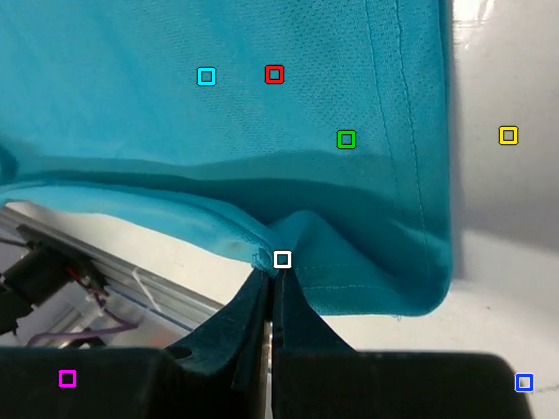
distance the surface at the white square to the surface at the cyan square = 0.076 m.
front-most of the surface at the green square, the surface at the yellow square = The surface at the yellow square.
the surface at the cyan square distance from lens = 0.164 m.
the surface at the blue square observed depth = 0.168 m.
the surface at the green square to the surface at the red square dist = 0.033 m.
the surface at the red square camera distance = 0.143 m.
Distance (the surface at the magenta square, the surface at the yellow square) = 0.113 m.
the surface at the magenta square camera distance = 0.032 m.
